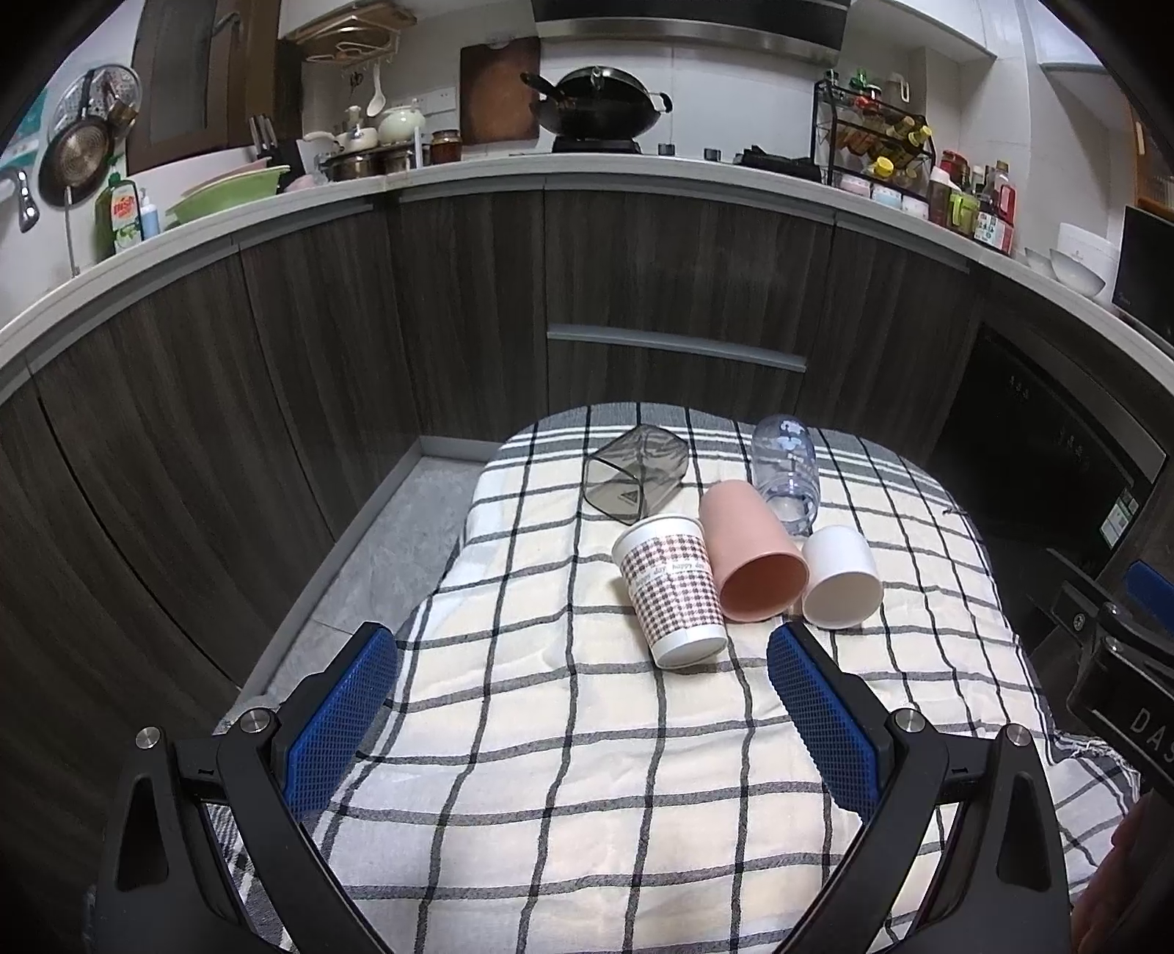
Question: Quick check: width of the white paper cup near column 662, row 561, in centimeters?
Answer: 5.9 centimeters.

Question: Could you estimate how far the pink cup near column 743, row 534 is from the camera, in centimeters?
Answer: 31.8 centimeters.

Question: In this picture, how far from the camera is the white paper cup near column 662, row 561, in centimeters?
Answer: 30.1 centimeters.

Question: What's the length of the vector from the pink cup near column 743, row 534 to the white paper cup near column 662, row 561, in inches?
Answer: 2.7 inches.

